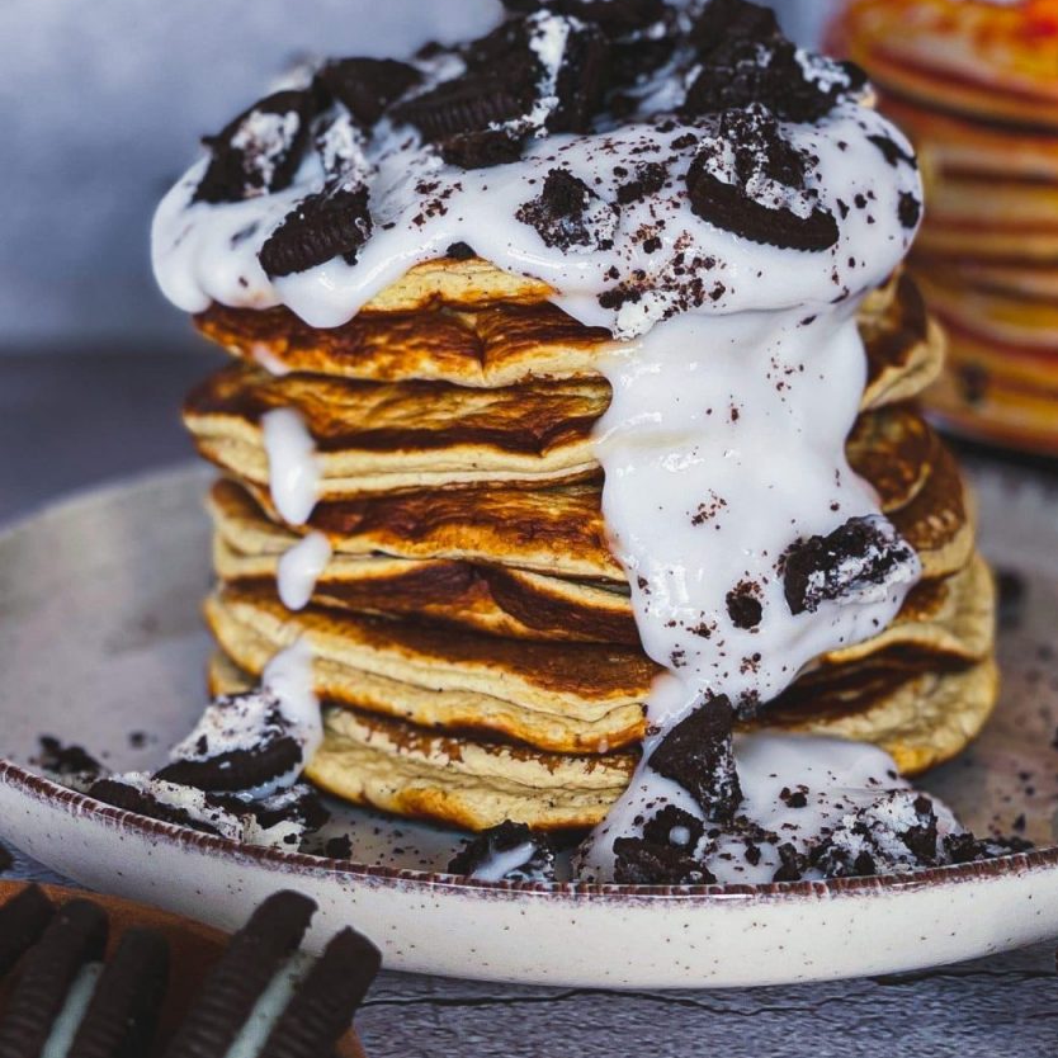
Between the pancake at pixel <593, 783> and the surface at <1057, 397>, the one more in the foreground is the pancake at pixel <593, 783>.
The distance of the stack of pancake at pixel <527, 549> from the surface at <566, 301> is about 37 millimeters.
The stack of pancake at pixel <527, 549> is at a depth of 441 millimeters.
